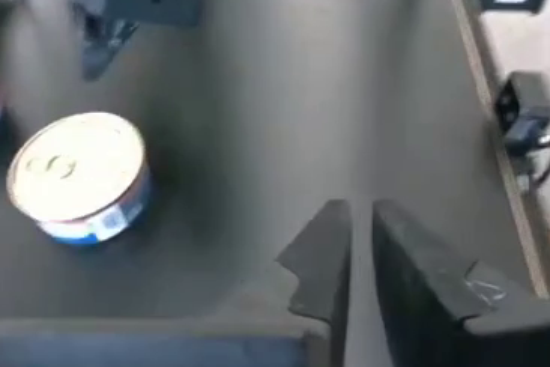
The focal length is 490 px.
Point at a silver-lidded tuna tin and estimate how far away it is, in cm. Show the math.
Location: (80, 181)
Edge pixels: (37, 224), (134, 128)
Apparent span = √((134 − 37)² + (224 − 128)²) = 136 px
True span ≈ 8.6 cm
Distance from the camera = focal length × true span ÷ apparent span = 490 × 8.6 ÷ 136 = 31.0 cm
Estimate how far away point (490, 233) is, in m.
0.360
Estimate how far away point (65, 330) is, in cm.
3.4
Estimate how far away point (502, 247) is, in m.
0.353
